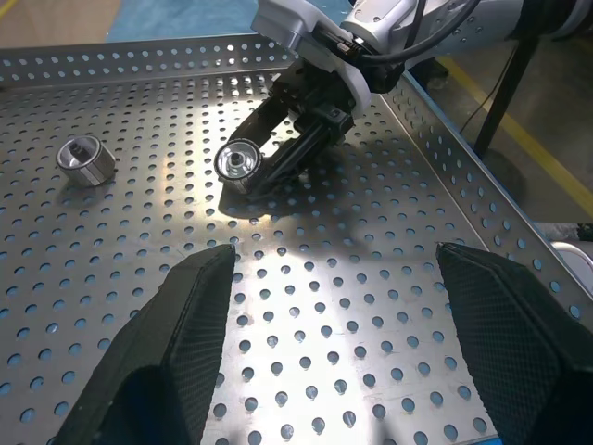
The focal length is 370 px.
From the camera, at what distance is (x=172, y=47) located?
1.238 ft

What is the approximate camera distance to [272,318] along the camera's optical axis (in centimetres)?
20.7

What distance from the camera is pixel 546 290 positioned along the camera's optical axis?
72 mm

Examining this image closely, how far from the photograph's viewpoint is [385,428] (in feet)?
0.55

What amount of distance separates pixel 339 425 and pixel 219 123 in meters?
0.27

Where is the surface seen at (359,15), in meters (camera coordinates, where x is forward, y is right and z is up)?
(0.246, 0.043, 0.145)

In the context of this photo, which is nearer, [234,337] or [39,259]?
[234,337]

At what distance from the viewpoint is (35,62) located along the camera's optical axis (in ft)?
1.19

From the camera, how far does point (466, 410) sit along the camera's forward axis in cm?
17.1

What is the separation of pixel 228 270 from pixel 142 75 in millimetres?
365

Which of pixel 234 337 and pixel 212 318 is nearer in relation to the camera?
pixel 212 318

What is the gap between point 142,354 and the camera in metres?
0.06

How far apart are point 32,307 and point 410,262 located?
23.2cm

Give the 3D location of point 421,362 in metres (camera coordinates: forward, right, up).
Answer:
(0.187, 0.065, -0.071)

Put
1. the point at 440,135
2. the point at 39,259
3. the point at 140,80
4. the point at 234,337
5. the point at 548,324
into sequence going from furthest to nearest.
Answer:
1. the point at 140,80
2. the point at 440,135
3. the point at 39,259
4. the point at 234,337
5. the point at 548,324

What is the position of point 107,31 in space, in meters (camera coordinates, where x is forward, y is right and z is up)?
(0.472, -0.252, 0.258)

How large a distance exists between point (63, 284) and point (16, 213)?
0.08 m

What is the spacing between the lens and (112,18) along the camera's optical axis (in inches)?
19.81

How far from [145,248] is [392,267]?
16.1 cm

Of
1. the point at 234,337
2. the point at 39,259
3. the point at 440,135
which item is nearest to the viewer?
the point at 234,337

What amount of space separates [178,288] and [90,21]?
0.57 m

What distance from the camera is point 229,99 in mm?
360

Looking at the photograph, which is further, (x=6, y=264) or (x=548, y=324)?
(x=6, y=264)
